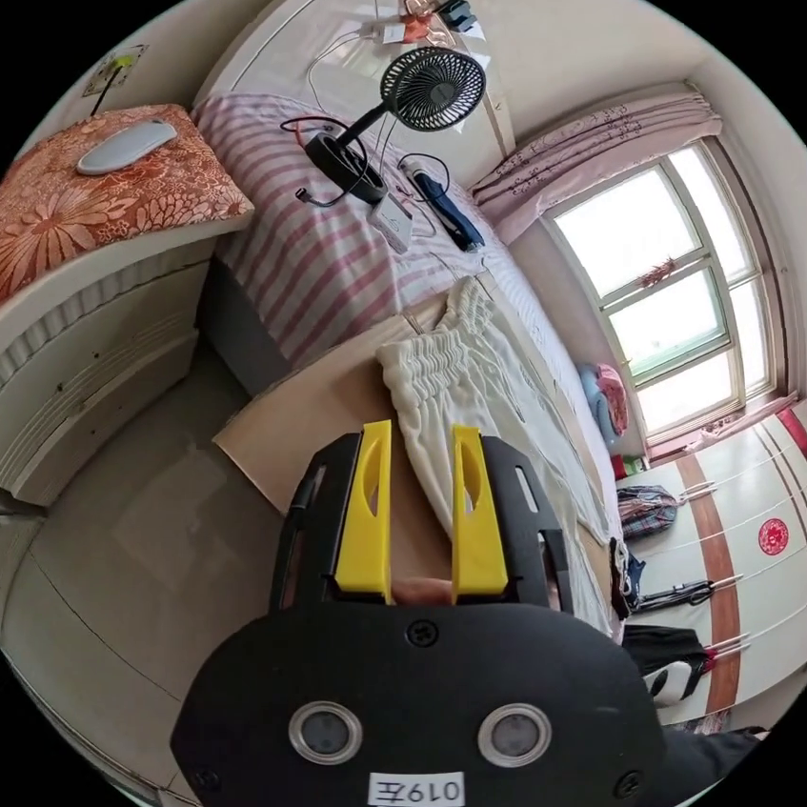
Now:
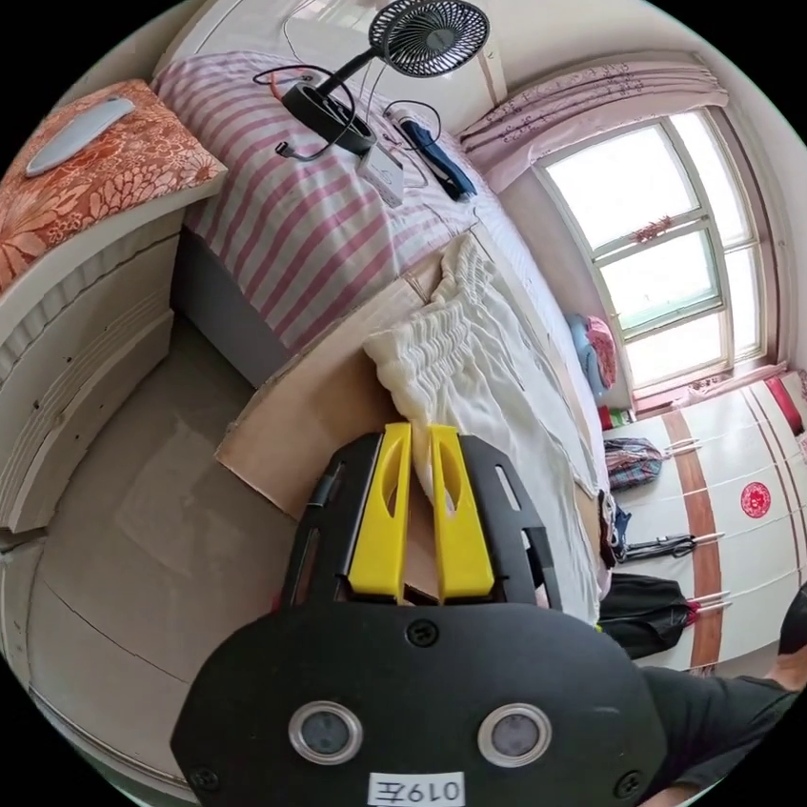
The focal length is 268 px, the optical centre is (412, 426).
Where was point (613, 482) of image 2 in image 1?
[627, 531]
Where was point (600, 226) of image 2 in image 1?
[607, 273]
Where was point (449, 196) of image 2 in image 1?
[457, 246]
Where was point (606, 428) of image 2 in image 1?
[619, 476]
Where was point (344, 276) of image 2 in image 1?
[351, 311]
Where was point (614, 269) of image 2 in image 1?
[622, 316]
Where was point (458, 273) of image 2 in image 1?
[460, 309]
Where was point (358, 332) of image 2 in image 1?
[355, 353]
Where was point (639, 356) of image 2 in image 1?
[651, 403]
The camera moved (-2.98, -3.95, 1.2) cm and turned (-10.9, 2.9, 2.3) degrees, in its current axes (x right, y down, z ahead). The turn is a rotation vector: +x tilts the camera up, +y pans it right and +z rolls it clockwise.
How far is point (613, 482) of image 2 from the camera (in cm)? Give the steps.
Same point in image 1: (627, 531)
Lens distortion: too large to triangulate
Estimated depth ≈ 242.8 cm
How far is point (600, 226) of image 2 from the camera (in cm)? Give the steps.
Same point in image 1: (607, 273)
Lens distortion: too large to triangulate
Estimated depth ≈ 195.4 cm
